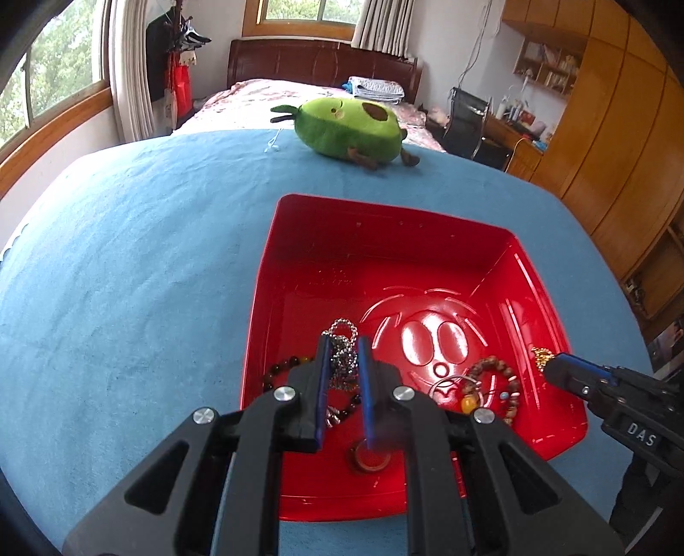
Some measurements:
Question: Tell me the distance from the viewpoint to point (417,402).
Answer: about 2.7 inches

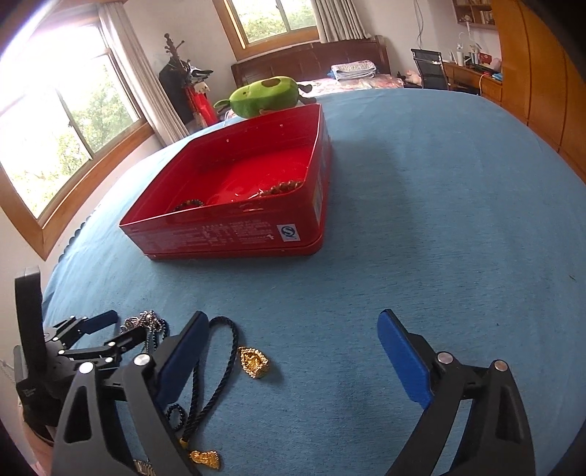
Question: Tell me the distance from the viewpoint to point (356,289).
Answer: about 6.5 inches

